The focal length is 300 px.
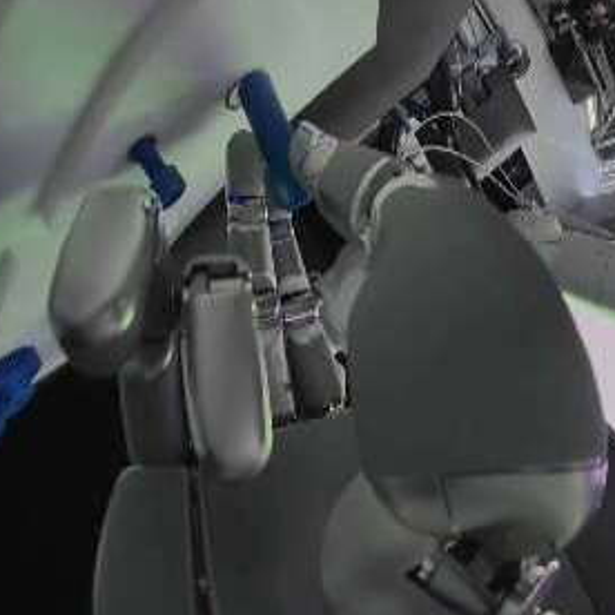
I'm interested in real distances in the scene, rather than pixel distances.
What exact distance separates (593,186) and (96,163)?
365.9 cm

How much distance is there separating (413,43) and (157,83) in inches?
11.08

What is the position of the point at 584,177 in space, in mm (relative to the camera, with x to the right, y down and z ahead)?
(2772, -938, 2032)

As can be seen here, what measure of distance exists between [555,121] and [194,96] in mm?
3275

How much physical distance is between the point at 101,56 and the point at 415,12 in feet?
0.745

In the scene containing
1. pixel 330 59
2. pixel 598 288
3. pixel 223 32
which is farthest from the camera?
pixel 598 288

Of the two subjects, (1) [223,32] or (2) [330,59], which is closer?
(1) [223,32]

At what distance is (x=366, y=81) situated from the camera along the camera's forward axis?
260mm

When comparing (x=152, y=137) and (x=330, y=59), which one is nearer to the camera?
(x=152, y=137)

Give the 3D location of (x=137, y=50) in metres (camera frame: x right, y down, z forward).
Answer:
(-0.050, -0.054, 0.064)

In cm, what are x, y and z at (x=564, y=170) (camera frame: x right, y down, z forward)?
(250.5, -98.3, 207.7)

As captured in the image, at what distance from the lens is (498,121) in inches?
44.78

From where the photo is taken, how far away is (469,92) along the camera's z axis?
1139 mm

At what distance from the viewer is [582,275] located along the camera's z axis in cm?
32.2

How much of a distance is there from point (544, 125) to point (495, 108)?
166.2cm

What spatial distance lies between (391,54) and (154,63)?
248 millimetres

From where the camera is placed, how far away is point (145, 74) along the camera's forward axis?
0.236ft

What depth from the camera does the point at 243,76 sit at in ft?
0.372

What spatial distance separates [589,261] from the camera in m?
0.311

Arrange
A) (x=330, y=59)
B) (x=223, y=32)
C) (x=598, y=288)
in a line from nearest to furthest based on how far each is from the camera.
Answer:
1. (x=223, y=32)
2. (x=330, y=59)
3. (x=598, y=288)

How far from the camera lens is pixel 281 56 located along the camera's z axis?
121mm

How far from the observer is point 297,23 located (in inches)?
4.18

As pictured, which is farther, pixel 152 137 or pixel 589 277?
pixel 589 277
